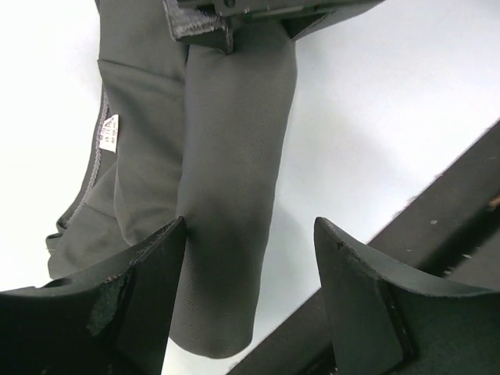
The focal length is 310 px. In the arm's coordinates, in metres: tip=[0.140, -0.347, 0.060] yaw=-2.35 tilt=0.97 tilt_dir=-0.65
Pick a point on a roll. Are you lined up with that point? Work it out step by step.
Roll: at (230, 156)
Where the gripper would land if it went straight down: (251, 225)
Offset right in the image ~ -0.010 m
Offset up in the image ~ 0.035 m
Image right, in the arm's axes = (cos(yaw), sin(yaw)) = (cos(-2.35), sin(-2.35)) = (-0.703, -0.711)
Image up, in the arm's axes = (-sin(yaw), cos(yaw)) = (0.711, -0.703)
Move = offset right * image right + offset up * image up = -0.010 * (-0.703, -0.711) + 0.035 * (0.711, -0.703) = (0.032, -0.017) m
Goal = tip + move = (0.140, -0.347) + (0.032, -0.017) = (0.172, -0.364) m
Distance to move = sqrt(0.032**2 + (-0.017)**2) = 0.036 m
Lined up (within 0.02 m)? 0.036 >= 0.02, so no
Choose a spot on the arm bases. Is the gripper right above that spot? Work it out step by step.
Arm bases: at (461, 196)
Where the gripper would land if it went straight down: (251, 225)
Offset right in the image ~ 0.119 m
Offset up in the image ~ 0.016 m
Image right, in the arm's axes = (cos(yaw), sin(yaw)) = (cos(-2.35), sin(-2.35)) = (-0.703, -0.711)
Image up, in the arm's axes = (-sin(yaw), cos(yaw)) = (0.711, -0.703)
Move = offset right * image right + offset up * image up = 0.119 * (-0.703, -0.711) + 0.016 * (0.711, -0.703) = (-0.072, -0.096) m
Goal = tip + move = (0.140, -0.347) + (-0.072, -0.096) = (0.068, -0.443) m
Distance to move = sqrt((-0.072)**2 + (-0.096)**2) = 0.120 m
Lined up (within 0.02 m)? 0.120 >= 0.02, so no
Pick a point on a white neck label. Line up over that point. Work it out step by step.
White neck label: at (108, 131)
Where the gripper would land if it went straight down: (251, 225)
Offset right in the image ~ -0.106 m
Offset up in the image ~ 0.063 m
Image right, in the arm's axes = (cos(yaw), sin(yaw)) = (cos(-2.35), sin(-2.35)) = (-0.703, -0.711)
Image up, in the arm's axes = (-sin(yaw), cos(yaw)) = (0.711, -0.703)
Move = offset right * image right + offset up * image up = -0.106 * (-0.703, -0.711) + 0.063 * (0.711, -0.703) = (0.119, 0.031) m
Goal = tip + move = (0.140, -0.347) + (0.119, 0.031) = (0.259, -0.316) m
Distance to move = sqrt(0.119**2 + 0.031**2) = 0.123 m
Lined up before moving (within 0.02 m)? 0.123 >= 0.02, so no
